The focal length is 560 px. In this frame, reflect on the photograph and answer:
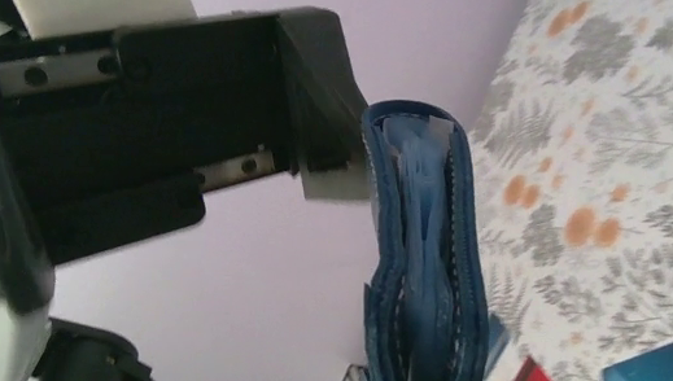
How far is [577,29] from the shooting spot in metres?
0.651

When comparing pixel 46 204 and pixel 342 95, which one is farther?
pixel 46 204

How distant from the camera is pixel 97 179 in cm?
19.6

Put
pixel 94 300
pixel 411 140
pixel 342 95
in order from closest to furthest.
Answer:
pixel 411 140, pixel 342 95, pixel 94 300

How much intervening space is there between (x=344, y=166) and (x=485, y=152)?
62.8cm

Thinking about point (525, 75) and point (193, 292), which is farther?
point (193, 292)

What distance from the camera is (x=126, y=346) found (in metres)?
0.487

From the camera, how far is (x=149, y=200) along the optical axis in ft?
0.651

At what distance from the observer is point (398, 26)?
83.2cm

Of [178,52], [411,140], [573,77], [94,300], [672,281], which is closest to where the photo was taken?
[411,140]

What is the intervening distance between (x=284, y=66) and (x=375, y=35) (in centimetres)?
66.5

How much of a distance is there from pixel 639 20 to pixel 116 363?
58.5 centimetres

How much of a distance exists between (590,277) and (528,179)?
18.5 centimetres

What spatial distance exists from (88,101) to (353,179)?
0.088 m

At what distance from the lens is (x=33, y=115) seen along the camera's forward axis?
0.186 m

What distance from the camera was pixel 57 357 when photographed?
1.500 ft

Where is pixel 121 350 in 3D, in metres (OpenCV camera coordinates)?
(-0.173, 0.131, 0.481)

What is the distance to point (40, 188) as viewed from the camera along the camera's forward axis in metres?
0.191

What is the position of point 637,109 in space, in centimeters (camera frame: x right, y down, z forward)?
(28.4, -7.8, 49.1)

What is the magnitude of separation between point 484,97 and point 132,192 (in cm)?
75.8

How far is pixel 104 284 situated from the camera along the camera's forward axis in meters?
0.829

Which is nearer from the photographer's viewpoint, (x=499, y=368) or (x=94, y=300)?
(x=499, y=368)

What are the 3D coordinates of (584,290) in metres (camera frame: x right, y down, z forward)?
(0.221, 0.090, 0.468)
